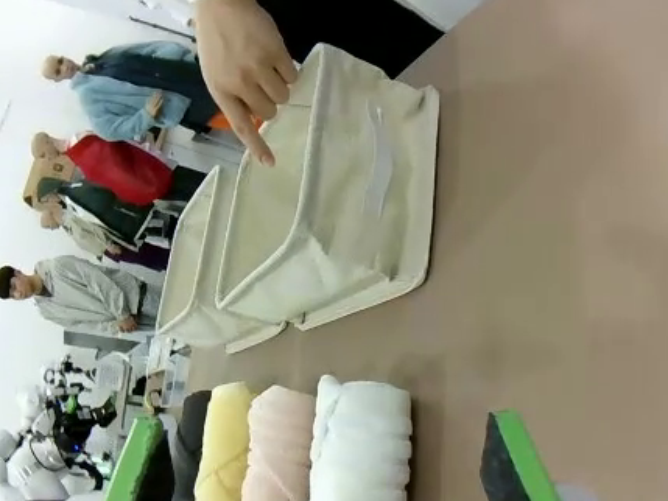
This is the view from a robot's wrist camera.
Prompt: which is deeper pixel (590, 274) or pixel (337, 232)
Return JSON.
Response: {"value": "pixel (337, 232)"}

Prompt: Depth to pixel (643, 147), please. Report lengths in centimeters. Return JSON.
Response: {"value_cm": 31.5}

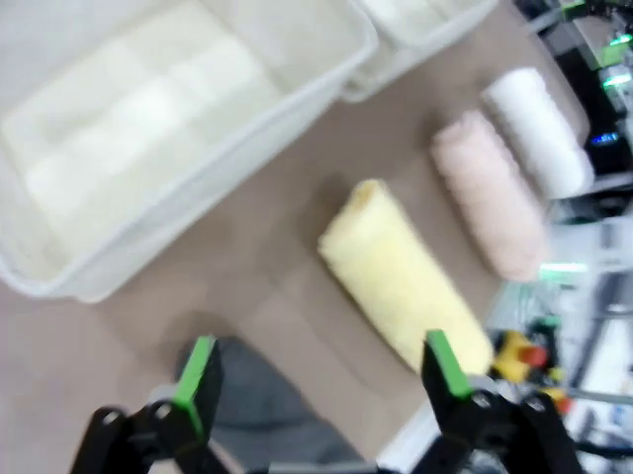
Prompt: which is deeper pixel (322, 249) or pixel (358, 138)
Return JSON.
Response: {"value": "pixel (358, 138)"}

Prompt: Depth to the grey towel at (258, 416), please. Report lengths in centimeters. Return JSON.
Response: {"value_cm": 24.8}

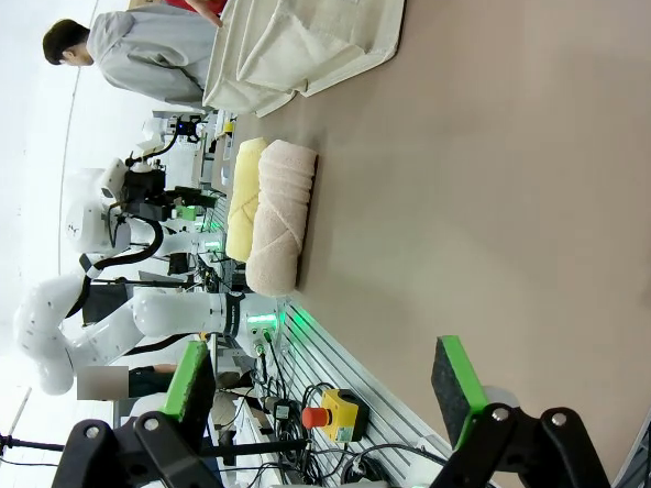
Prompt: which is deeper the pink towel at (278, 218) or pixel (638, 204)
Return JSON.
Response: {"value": "pink towel at (278, 218)"}

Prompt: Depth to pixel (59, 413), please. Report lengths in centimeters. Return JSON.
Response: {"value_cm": 330.9}

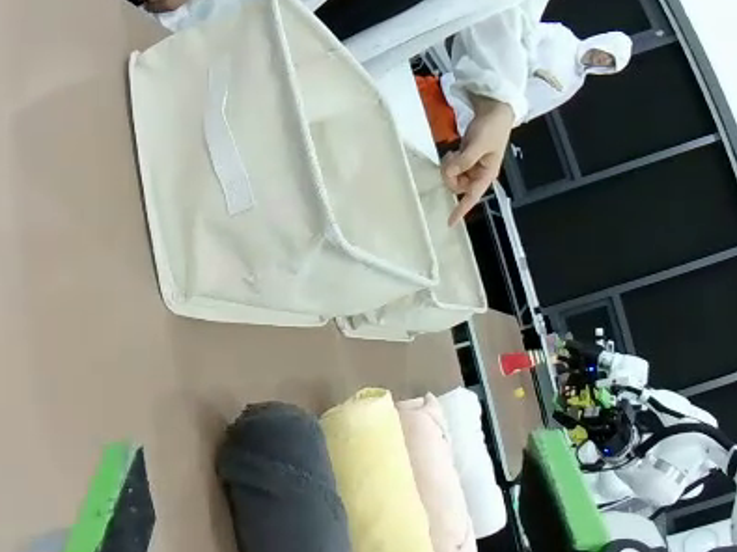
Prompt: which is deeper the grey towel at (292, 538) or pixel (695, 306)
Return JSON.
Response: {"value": "pixel (695, 306)"}

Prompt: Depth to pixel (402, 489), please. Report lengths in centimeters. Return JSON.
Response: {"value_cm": 59.2}

